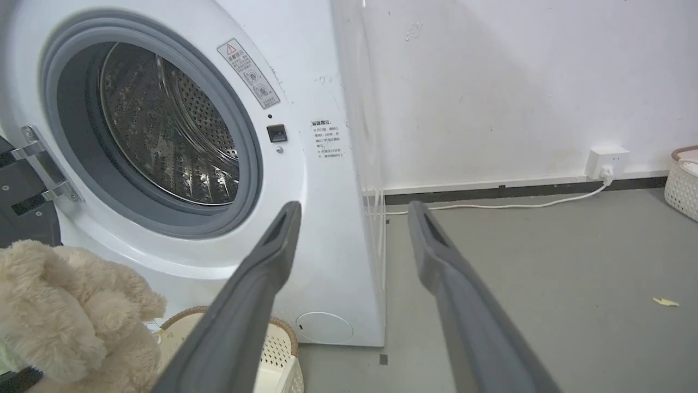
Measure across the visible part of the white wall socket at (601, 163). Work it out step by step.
Actual size ≈ 10.9 cm
Endpoints: (587, 163), (626, 163)
Size in pixels = 626 - 587 = 39 px
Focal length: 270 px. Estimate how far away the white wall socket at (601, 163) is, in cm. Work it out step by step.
Depth = focal length * actual size / size in pixels = 270 * 10.9 / 39 = 75.5 cm
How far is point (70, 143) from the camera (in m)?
0.40
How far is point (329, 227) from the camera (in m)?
0.39
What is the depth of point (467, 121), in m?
0.79
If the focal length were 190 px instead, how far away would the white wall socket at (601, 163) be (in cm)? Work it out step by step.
Depth = focal length * actual size / size in pixels = 190 * 10.9 / 39 = 53.1 cm
